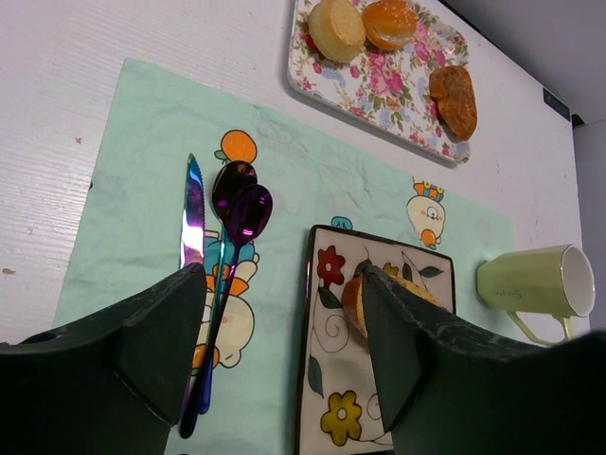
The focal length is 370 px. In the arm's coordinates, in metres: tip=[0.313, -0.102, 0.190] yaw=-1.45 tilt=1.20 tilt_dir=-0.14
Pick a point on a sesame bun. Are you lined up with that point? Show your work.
Sesame bun: pixel (335, 23)
Going straight down, the gripper lands at: (168, 295)
Gap right in the image ≈ 0.130 m
Gap up in the image ≈ 0.276 m
Image right, in the arm's axes = (cos(yaw), sin(yaw)) = (cos(-1.45), sin(-1.45)) = (0.121, -0.993)
Image up, in the arm's axes = (-sin(yaw), cos(yaw)) = (0.993, 0.121)
Move = gap right × image right + gap up × image up = 0.130 × (0.121, -0.993) + 0.276 × (0.993, 0.121) = (0.290, -0.096) m
Goal = tip + move = (0.313, -0.102) + (0.290, -0.096) = (0.603, -0.198) m
Length of the move = √(0.290² + (-0.096)²) = 0.305 m
Lined up (within 0.02 m)? 0.305 ≥ 0.02, so no
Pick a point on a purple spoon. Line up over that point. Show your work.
Purple spoon: pixel (249, 212)
Going straight down, the gripper lands at: (168, 295)
Gap right in the image ≈ 0.055 m
Gap up in the image ≈ 0.069 m
Image right, in the arm's axes = (cos(yaw), sin(yaw)) = (cos(-1.45), sin(-1.45)) = (0.121, -0.993)
Image up, in the arm's axes = (-sin(yaw), cos(yaw)) = (0.993, 0.121)
Move = gap right × image right + gap up × image up = 0.055 × (0.121, -0.993) + 0.069 × (0.993, 0.121) = (0.075, -0.046) m
Goal = tip + move = (0.313, -0.102) + (0.075, -0.046) = (0.388, -0.148) m
Length of the move = √(0.075² + (-0.046)²) = 0.088 m
Lined up before moving (within 0.02 m)? 0.088 ≥ 0.02, so no
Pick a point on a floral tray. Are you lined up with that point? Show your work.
Floral tray: pixel (380, 89)
Going straight down, the gripper lands at: (168, 295)
Gap right in the image ≈ 0.227 m
Gap up in the image ≈ 0.255 m
Image right, in the arm's axes = (cos(yaw), sin(yaw)) = (cos(-1.45), sin(-1.45)) = (0.121, -0.993)
Image up, in the arm's axes = (-sin(yaw), cos(yaw)) = (0.993, 0.121)
Move = gap right × image right + gap up × image up = 0.227 × (0.121, -0.993) + 0.255 × (0.993, 0.121) = (0.281, -0.195) m
Goal = tip + move = (0.313, -0.102) + (0.281, -0.195) = (0.594, -0.297) m
Length of the move = √(0.281² + (-0.195)²) = 0.342 m
Lined up (within 0.02 m)? 0.342 ≥ 0.02, so no
